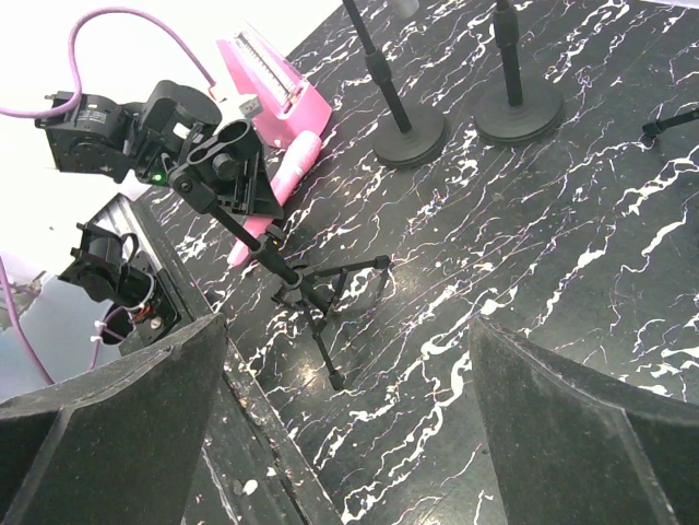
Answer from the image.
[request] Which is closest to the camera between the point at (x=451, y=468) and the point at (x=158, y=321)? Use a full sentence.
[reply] Between the point at (x=158, y=321) and the point at (x=451, y=468), the nearer to the camera turns out to be the point at (x=451, y=468).
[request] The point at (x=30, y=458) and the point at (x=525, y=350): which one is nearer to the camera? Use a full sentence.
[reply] Between the point at (x=525, y=350) and the point at (x=30, y=458), the nearer to the camera turns out to be the point at (x=30, y=458).
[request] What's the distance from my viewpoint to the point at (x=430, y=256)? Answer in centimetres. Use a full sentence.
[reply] From the viewpoint of this photo, the point at (x=430, y=256) is 51.0cm away.
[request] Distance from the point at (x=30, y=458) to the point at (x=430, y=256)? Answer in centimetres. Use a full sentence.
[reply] Between the point at (x=430, y=256) and the point at (x=30, y=458), the distance is 47.5cm.
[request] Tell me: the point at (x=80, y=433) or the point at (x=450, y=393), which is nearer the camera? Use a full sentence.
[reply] Of the point at (x=80, y=433) and the point at (x=450, y=393), the shallower in depth is the point at (x=80, y=433).
